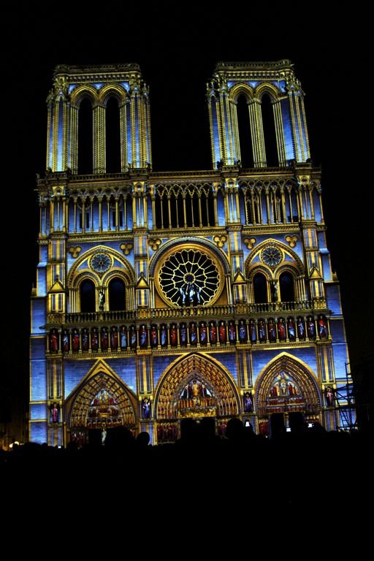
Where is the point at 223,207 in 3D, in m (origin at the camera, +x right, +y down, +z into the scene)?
(2.45, -4.98, 43.22)

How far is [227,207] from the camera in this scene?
42844 mm

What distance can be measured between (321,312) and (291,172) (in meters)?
10.2

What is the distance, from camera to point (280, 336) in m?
40.3

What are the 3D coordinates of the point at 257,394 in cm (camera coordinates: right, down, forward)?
(439, 707, 3962)

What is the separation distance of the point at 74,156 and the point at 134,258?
8989 mm

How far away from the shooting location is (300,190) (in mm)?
43438

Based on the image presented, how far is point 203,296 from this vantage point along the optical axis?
42219 millimetres

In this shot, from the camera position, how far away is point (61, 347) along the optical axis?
39.8 meters

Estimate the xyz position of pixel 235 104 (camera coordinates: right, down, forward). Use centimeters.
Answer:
(351, -1268, 4597)

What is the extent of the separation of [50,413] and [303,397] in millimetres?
15699

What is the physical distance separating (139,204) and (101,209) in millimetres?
2661

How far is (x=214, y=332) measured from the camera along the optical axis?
40281 mm

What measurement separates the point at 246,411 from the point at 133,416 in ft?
22.9

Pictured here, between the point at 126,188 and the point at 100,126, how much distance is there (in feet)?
18.1

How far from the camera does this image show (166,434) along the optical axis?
129ft

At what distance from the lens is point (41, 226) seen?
43031mm

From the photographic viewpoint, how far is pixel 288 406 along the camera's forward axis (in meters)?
39.8
